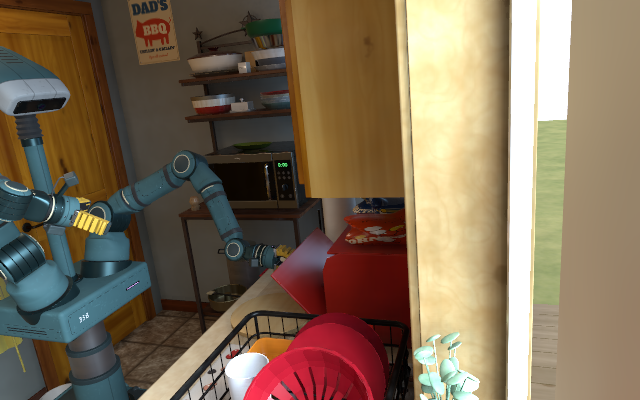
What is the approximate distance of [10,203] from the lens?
3.101ft

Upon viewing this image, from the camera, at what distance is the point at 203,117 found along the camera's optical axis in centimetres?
259.5

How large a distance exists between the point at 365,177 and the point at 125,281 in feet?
3.175

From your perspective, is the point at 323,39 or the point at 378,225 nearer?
the point at 323,39

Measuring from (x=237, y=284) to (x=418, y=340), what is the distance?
7.445 ft

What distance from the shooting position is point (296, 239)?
7.839ft

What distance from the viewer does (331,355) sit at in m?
0.811

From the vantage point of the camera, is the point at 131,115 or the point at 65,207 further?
the point at 131,115

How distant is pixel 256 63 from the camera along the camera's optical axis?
2.562m

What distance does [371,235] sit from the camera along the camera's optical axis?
1.141 meters

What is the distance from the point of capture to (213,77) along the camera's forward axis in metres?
2.507

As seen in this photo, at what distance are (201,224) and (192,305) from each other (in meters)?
0.650

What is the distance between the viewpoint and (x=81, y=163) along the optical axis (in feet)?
9.145

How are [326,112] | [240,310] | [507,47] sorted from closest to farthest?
[507,47], [326,112], [240,310]

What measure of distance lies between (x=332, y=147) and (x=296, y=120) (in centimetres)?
10.8

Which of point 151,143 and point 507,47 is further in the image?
point 151,143

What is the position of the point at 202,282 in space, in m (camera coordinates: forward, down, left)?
(3.294, 0.590, 0.841)

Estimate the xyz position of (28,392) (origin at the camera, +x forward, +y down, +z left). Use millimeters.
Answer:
(2438, 1019, 1544)

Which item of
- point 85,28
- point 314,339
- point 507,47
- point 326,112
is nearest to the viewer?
point 507,47

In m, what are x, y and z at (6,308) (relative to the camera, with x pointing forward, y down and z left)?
(1.374, 0.324, 0.936)

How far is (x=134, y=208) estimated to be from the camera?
5.172 ft

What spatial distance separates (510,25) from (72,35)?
9.381 feet

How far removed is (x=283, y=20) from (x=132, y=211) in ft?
3.036
